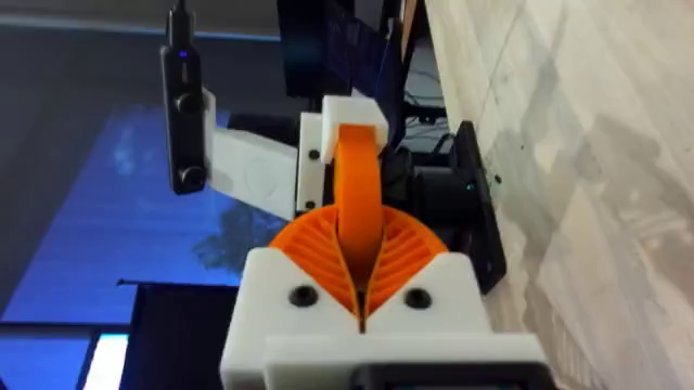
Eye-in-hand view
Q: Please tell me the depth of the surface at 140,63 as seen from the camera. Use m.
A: Looks like 3.148 m.
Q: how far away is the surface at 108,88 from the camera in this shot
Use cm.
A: Estimated at 298.5 cm.
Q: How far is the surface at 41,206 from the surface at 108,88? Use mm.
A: I'd say 1015 mm.
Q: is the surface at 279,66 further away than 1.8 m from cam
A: Yes
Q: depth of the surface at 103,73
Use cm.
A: It's about 305.2 cm away.
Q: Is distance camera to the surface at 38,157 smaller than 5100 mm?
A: Yes
